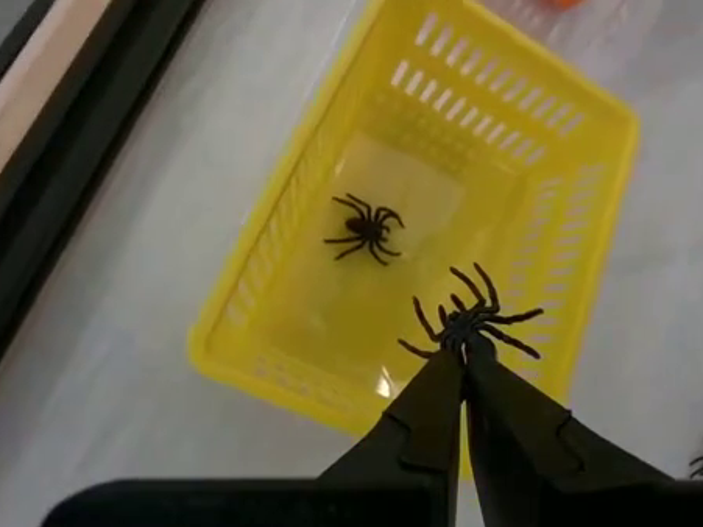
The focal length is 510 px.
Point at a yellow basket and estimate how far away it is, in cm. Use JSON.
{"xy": [455, 130], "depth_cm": 22.6}
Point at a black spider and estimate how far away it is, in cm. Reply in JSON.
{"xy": [370, 228], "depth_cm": 20.5}
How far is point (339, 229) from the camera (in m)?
0.202
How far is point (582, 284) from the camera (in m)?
0.180
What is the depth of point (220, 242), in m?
0.189
